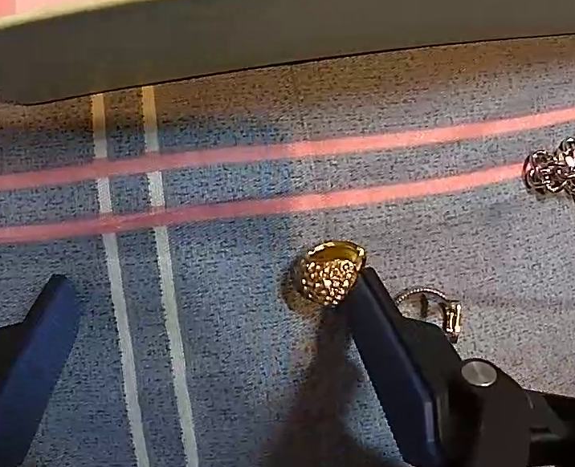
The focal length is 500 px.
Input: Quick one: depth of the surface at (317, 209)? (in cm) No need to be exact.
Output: 13 cm.
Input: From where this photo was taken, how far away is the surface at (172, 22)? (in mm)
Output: 83 mm.
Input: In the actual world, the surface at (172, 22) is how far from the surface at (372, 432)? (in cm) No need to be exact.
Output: 11 cm.
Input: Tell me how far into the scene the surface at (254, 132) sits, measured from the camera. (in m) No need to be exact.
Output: 0.12 m.
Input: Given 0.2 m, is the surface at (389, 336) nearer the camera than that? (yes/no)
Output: Yes.
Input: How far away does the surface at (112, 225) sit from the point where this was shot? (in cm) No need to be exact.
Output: 12 cm.
